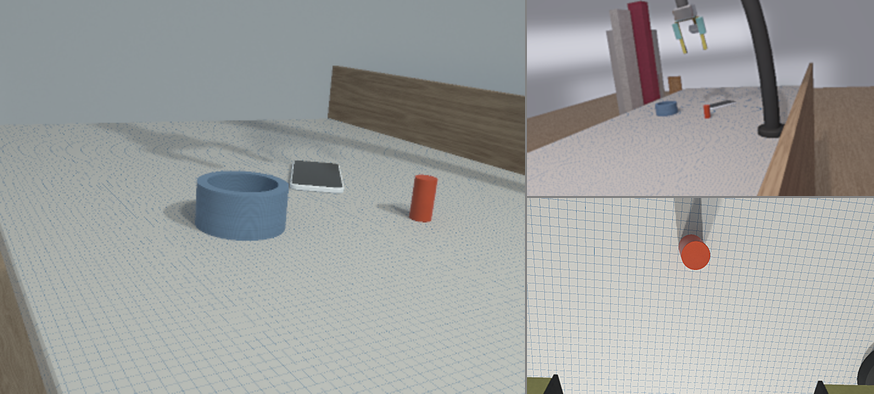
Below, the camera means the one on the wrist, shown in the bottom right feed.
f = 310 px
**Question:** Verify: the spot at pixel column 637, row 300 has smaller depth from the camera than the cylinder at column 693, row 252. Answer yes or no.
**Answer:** No.

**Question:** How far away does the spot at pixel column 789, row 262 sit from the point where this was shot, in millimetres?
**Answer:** By my estimate, the spot at pixel column 789, row 262 is 351 mm from the camera.

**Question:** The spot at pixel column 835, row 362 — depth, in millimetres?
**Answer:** The spot at pixel column 835, row 362 is at a depth of 397 mm.

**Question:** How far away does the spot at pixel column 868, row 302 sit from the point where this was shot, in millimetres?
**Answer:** In this image, the depth of the spot at pixel column 868, row 302 is roughly 377 mm.

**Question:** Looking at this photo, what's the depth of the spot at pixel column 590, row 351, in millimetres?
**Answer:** The distance between the lens and the spot at pixel column 590, row 351 is 356 mm.

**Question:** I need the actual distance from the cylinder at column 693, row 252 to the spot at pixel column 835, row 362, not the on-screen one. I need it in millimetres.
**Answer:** The real-world distance between the cylinder at column 693, row 252 and the spot at pixel column 835, row 362 is approximately 241 mm.

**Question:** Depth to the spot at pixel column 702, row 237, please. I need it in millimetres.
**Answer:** The camera is separated from the spot at pixel column 702, row 237 by 331 mm.

